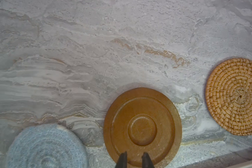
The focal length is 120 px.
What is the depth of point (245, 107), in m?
0.180
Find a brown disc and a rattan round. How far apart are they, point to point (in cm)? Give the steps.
Brown disc: pixel (142, 129), depth ≈ 17.3 cm
Rattan round: pixel (241, 96), depth ≈ 18.1 cm
Gap across the image ≈ 15.5 cm
Depth gap = 18.1 - 17.3 = 0.8 cm
Distance = √(gap across the image² + depth gap²) = √(15.5² + 0.8²) = 15.5 cm
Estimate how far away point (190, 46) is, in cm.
18.6
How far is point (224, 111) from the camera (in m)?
0.177
